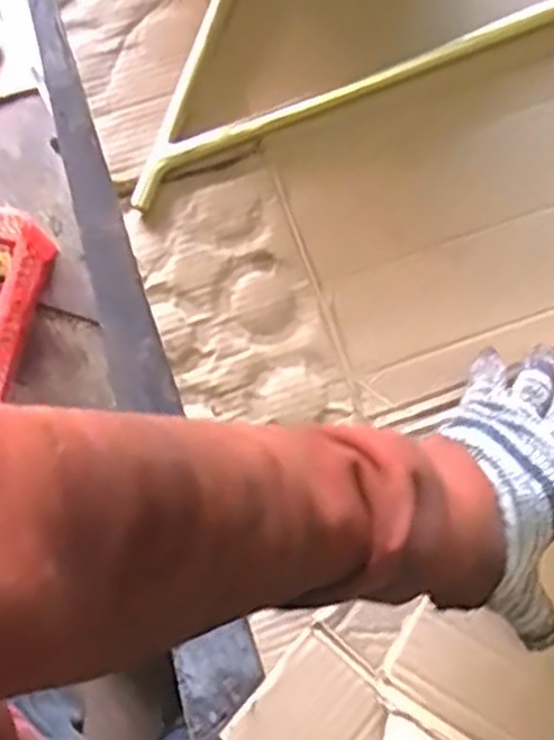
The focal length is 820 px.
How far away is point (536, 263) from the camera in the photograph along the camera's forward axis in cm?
57.4

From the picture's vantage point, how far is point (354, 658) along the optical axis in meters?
0.540

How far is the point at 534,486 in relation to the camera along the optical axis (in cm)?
45.8

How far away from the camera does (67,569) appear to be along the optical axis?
0.259m

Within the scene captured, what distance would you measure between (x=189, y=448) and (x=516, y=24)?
46.0cm

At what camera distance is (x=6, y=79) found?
133.7cm

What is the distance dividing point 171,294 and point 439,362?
199mm

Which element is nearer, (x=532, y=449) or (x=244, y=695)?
(x=532, y=449)

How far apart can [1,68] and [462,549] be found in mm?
1220

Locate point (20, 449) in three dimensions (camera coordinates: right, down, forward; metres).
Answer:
(-0.080, 0.024, 0.262)

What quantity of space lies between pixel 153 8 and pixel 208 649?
474 millimetres

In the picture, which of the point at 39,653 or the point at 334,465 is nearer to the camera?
the point at 39,653

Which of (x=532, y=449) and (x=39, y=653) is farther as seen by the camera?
(x=532, y=449)

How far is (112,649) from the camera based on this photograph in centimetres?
30.0

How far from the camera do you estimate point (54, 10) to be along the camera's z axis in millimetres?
625

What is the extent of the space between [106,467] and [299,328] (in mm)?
319

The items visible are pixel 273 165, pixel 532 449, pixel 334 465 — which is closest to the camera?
pixel 334 465

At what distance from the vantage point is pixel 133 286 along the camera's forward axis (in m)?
0.596

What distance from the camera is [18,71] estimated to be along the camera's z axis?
1.335 metres

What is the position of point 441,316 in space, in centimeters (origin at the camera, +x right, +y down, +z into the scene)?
(11.7, -3.8, 57.7)

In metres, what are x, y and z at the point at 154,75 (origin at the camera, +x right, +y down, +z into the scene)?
(-0.093, -0.224, 0.616)

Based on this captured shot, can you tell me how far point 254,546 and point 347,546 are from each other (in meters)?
0.059

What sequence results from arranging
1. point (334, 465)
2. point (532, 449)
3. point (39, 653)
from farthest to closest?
point (532, 449), point (334, 465), point (39, 653)
